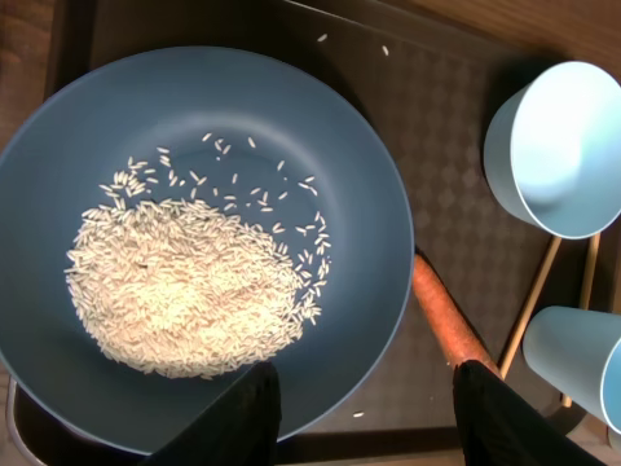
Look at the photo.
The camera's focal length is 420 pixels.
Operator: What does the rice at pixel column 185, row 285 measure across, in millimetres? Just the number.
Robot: 133
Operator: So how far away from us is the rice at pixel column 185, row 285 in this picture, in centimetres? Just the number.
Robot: 23.3
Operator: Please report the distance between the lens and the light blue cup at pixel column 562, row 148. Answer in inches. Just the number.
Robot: 13.0
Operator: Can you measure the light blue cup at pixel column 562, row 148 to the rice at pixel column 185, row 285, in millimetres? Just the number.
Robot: 289
